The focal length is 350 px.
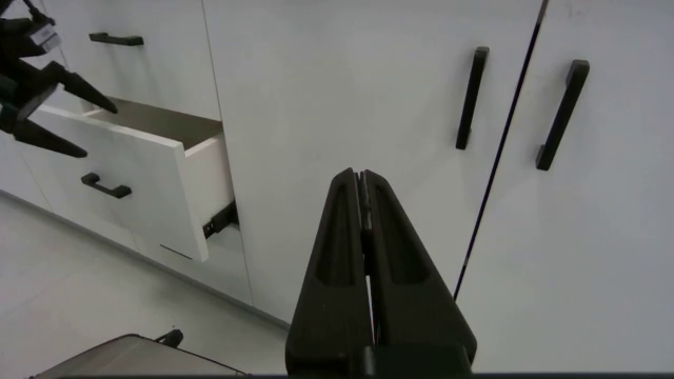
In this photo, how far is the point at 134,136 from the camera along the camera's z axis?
1.706ft

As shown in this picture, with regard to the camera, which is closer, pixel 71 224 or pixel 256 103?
pixel 256 103

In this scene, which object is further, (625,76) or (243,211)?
(243,211)

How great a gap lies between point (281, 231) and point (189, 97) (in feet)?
0.896

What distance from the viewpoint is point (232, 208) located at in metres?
0.656

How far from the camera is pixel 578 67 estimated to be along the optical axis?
0.320m

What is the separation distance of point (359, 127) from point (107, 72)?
19.23 inches

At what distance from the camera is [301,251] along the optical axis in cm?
63.1

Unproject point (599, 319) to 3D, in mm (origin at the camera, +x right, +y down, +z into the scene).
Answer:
(365, 179, 465)

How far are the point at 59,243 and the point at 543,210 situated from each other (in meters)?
1.271

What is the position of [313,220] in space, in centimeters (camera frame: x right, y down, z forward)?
(-3.2, 5.3, 57.7)

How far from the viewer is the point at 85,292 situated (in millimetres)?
915

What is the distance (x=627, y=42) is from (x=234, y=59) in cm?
44.5

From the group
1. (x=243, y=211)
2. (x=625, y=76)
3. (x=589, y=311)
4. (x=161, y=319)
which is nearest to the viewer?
(x=625, y=76)

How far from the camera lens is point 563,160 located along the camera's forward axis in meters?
0.383

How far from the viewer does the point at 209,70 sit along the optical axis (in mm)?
516

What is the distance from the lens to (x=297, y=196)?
566mm

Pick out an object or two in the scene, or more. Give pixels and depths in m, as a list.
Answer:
- cabinet doors [348,95]: 0.443 m
